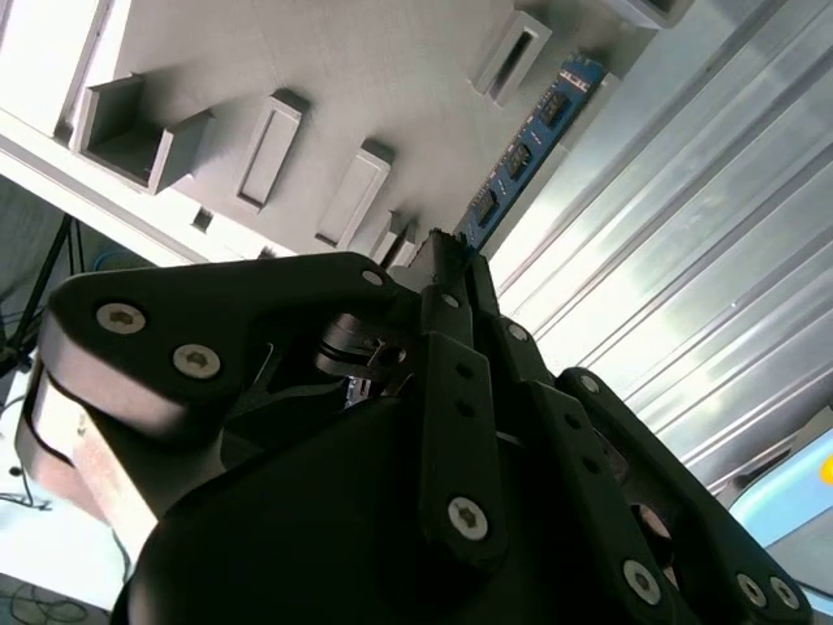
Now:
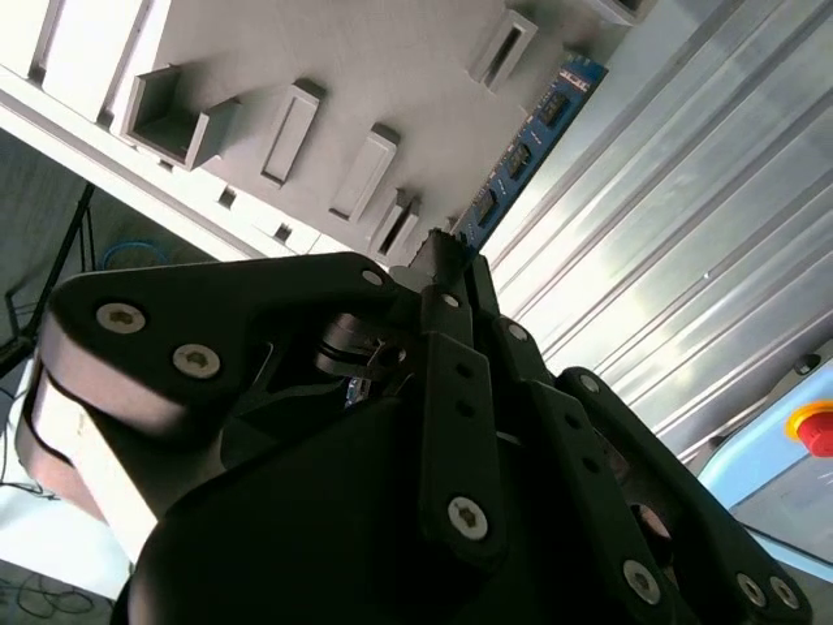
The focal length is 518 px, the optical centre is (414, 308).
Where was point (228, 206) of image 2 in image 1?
[203, 229]
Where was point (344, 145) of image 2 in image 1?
[331, 163]
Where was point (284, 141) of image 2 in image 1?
[263, 159]
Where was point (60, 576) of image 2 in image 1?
[52, 586]
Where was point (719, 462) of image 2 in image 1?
[748, 502]
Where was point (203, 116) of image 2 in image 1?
[167, 133]
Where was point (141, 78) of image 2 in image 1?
[93, 90]
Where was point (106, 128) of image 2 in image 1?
[64, 143]
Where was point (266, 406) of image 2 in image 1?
on the gripper
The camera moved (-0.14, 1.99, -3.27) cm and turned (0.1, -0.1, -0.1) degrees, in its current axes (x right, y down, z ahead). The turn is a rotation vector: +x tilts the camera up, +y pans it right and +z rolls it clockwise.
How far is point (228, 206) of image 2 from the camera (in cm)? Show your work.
Match in image 1: (203, 229)
Lens distortion: small
Corrected for the turn = (203, 229) rotated by (-0.1, 0.1, 0.1) degrees = (204, 230)
Parallax in x = 204 - 228 = -24 px
Pixels from centre = 204 - 414 = -210 px
Depth = (focal length * move right - pixels from centre * move ahead) / parallax = (518 * (-0.14) - (-210) * (-3.27)) / (-24) = (-72.52 - 686.7) / (-24) = -759.22 / (-24) = 31.6 cm
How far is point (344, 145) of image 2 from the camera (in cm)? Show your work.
Match in image 1: (331, 163)
Lens distortion: small
Corrected for the turn = (331, 163) rotated by (-0.1, 0.1, 0.1) degrees = (332, 164)
Parallax in y = 164 - 145 = 19 px
Pixels from centre = 164 - 308 = -144 px
Depth = (focal length * move down - pixels from centre * move ahead) / parallax = (518 * 1.99 - (-144) * (-3.27)) / 19 = (1030.82 - 470.88) / 19 = 559.94 / 19 = 29.5 cm
